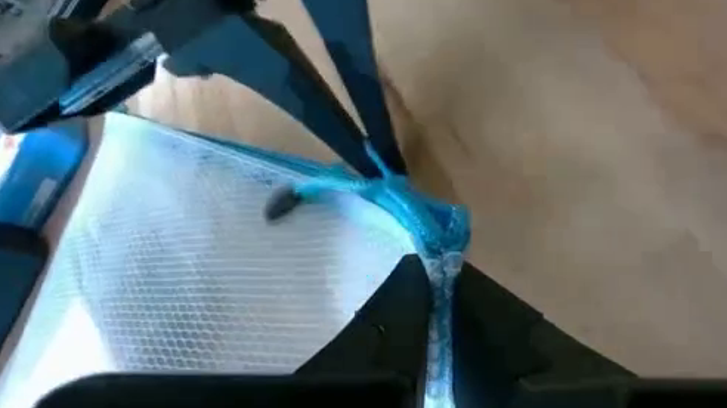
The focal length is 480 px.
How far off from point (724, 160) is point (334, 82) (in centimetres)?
15.9

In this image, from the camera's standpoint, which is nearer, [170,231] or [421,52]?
[421,52]

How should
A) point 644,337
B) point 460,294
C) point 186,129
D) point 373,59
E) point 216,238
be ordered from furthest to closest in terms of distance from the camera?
point 186,129 > point 216,238 > point 373,59 > point 644,337 > point 460,294

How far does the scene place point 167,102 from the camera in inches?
12.87

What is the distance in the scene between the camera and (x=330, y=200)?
0.191m

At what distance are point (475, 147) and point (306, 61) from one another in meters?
0.066

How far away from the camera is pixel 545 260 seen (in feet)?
0.428

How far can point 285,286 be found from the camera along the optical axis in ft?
0.640

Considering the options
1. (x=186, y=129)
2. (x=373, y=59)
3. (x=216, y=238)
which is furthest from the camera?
(x=186, y=129)

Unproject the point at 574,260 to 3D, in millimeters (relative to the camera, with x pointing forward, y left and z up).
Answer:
(125, -57, -15)

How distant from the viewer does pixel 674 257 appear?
110mm

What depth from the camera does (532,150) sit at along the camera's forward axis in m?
0.142

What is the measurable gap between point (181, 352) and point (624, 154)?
20.1cm

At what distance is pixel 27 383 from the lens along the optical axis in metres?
0.332

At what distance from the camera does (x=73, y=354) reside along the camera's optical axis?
11.71 inches

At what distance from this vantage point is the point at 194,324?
0.741ft

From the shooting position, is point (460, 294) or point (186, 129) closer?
point (460, 294)

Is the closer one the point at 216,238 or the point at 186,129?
the point at 216,238

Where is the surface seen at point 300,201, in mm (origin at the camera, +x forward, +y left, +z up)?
(203, 26, 1)

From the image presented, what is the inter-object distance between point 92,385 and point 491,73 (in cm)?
15.0

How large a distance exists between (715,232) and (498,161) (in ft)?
0.202

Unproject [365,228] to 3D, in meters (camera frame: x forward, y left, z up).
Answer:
(0.174, -0.001, -0.009)

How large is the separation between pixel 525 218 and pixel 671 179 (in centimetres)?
3.9
